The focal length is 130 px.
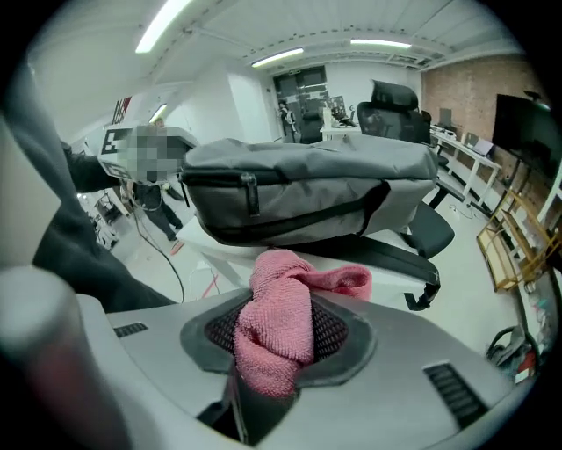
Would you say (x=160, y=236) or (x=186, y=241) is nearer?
(x=186, y=241)

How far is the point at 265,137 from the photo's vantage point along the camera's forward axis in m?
3.69

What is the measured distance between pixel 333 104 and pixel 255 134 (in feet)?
8.33

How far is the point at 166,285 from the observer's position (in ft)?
3.67

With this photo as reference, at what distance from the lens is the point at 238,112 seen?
8.375ft

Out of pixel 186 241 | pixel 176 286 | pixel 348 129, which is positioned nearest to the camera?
pixel 186 241

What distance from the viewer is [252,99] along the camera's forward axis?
2853mm

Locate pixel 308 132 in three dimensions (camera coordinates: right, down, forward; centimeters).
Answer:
(61.5, -183.8, 236.8)

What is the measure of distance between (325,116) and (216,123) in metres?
2.94

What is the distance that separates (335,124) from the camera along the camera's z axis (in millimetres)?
1486

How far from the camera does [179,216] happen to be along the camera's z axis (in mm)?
2213

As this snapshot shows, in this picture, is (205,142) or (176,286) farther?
(205,142)

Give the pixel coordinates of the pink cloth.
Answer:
(302,276)

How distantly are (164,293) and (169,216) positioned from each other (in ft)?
3.90

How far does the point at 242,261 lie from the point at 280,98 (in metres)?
5.94

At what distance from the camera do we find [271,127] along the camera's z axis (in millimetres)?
3929

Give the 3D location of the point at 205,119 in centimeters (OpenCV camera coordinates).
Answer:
(-199.0, -284.1, 282.9)

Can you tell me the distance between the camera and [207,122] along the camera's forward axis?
288.8 cm
